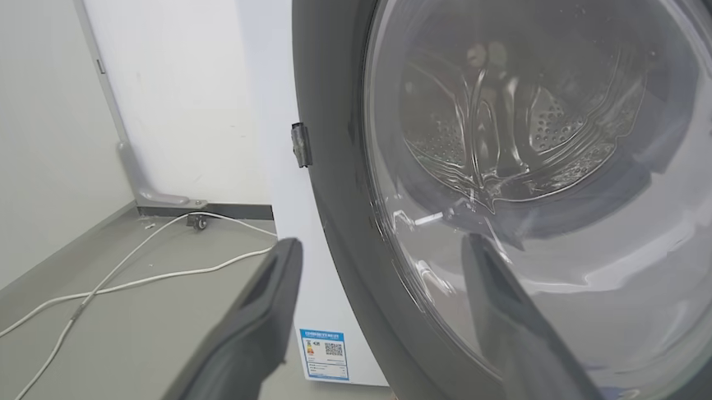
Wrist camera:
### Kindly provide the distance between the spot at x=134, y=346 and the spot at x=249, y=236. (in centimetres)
41.4 cm

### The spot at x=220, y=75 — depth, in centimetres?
107.3 cm

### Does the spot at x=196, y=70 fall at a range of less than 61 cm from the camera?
no

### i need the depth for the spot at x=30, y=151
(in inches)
37.5 in

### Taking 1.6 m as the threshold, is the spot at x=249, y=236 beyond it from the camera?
no

